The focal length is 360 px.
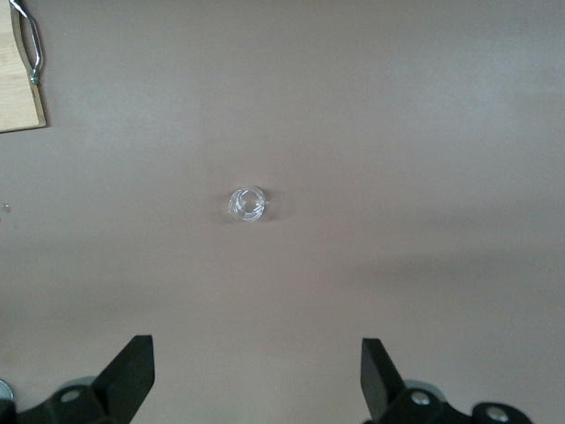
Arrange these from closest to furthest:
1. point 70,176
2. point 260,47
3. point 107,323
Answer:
point 260,47
point 70,176
point 107,323

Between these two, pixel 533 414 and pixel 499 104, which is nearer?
pixel 499 104

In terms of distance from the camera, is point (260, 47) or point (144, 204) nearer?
point (260, 47)

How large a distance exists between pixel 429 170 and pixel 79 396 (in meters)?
0.533

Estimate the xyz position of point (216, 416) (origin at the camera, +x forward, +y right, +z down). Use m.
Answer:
(0.626, -0.117, 0.365)

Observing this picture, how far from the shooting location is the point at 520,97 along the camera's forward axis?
51.6 cm

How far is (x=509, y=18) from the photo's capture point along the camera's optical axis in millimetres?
498

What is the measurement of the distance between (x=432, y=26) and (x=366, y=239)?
0.324 meters

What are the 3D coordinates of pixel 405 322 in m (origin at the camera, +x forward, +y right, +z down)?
(0.584, 0.205, 0.184)

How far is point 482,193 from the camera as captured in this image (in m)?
0.542

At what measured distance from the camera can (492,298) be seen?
0.572 meters

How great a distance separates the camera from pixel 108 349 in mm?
608

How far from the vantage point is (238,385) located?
2.013 ft

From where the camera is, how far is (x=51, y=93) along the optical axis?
533mm

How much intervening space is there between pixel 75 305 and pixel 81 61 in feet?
1.281

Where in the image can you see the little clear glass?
(247,203)

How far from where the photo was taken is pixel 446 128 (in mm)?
527

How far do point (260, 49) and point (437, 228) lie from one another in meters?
0.382
